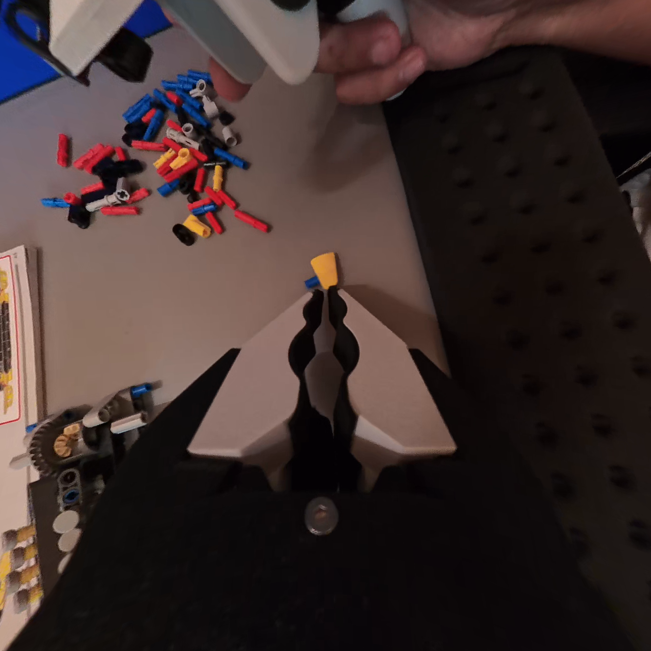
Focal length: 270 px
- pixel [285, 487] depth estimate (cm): 14.3
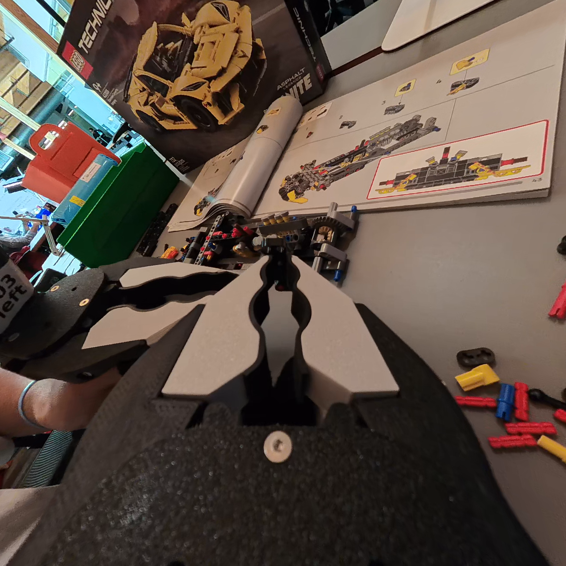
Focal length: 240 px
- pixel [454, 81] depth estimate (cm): 21.3
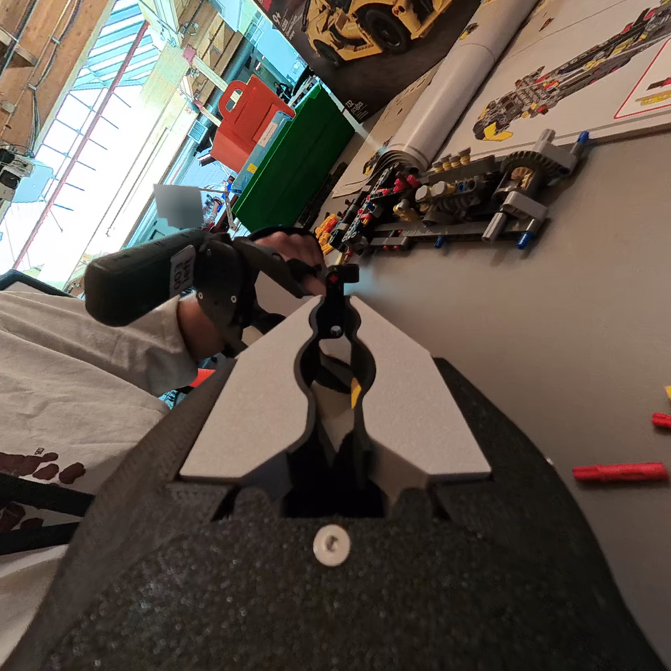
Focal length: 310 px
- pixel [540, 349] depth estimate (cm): 14.0
